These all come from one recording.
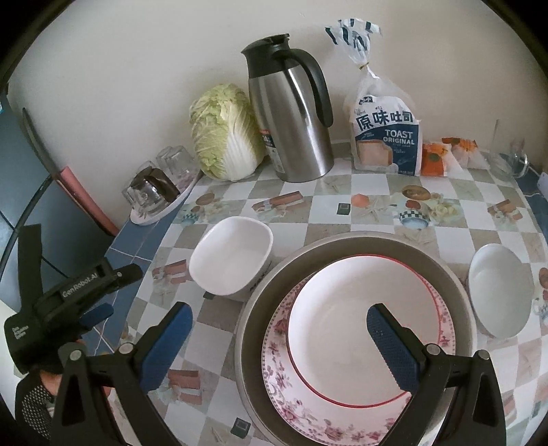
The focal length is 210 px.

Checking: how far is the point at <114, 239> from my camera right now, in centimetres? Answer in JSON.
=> {"value_cm": 51.9}
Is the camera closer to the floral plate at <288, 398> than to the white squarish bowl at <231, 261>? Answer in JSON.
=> {"value": true}
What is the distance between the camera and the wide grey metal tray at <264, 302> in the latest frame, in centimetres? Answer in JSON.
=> {"value_cm": 20.0}
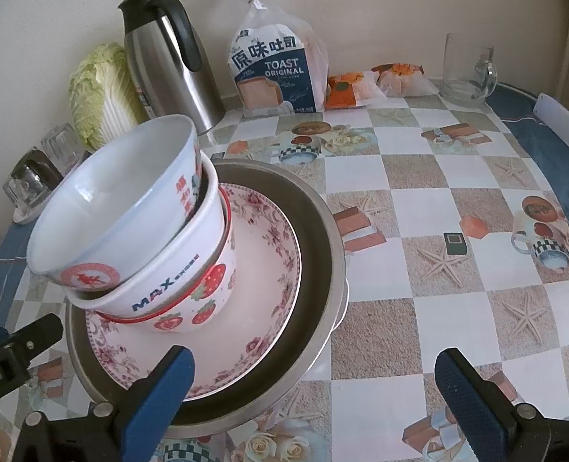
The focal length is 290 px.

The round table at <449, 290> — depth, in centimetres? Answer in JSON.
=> {"value_cm": 20.4}
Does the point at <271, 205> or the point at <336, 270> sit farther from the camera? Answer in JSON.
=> {"value": "point at <271, 205>"}
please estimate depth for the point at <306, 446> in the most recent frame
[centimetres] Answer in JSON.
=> {"value_cm": 15.4}
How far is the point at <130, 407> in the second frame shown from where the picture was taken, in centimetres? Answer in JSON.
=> {"value_cm": 6.3}
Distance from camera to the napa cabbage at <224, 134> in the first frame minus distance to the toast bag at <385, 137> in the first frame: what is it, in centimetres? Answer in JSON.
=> {"value_cm": 6.3}
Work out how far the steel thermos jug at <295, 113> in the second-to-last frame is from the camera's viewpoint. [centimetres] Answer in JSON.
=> {"value_cm": 29.6}
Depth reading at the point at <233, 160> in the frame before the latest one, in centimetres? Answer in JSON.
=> {"value_cm": 38.9}
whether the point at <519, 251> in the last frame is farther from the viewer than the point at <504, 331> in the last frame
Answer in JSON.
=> {"value": true}
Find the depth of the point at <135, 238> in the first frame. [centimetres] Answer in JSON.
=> {"value_cm": 47.4}
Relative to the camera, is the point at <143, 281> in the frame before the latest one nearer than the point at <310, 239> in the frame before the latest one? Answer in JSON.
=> {"value": false}
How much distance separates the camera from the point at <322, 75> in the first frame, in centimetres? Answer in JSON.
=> {"value_cm": 21.5}
